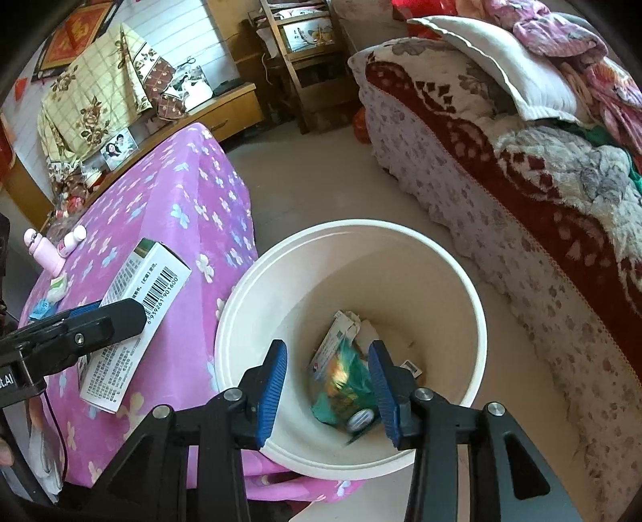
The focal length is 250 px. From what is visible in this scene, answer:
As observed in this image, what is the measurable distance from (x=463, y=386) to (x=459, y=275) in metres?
0.104

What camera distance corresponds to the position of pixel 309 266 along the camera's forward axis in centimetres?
32.6

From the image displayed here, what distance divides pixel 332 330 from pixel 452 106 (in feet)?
1.605

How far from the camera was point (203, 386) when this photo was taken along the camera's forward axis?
6.77 inches

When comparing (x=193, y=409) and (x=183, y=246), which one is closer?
(x=193, y=409)

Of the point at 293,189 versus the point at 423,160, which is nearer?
the point at 423,160

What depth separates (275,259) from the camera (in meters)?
0.291

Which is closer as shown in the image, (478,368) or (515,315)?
(478,368)

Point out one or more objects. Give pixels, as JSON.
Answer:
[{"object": "blurred teal wrapper", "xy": [345, 390]}]

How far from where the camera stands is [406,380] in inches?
3.36

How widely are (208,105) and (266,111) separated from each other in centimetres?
46.4

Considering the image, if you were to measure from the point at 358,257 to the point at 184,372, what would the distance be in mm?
244

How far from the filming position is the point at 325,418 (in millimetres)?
361

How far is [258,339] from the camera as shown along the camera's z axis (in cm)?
30.8

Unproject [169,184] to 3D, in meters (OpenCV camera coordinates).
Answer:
(-0.249, -0.164, 0.321)

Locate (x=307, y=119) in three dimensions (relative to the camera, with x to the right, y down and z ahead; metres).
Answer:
(-0.090, -0.916, 1.143)

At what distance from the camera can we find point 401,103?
17.65 inches

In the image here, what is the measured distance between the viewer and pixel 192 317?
0.206 m
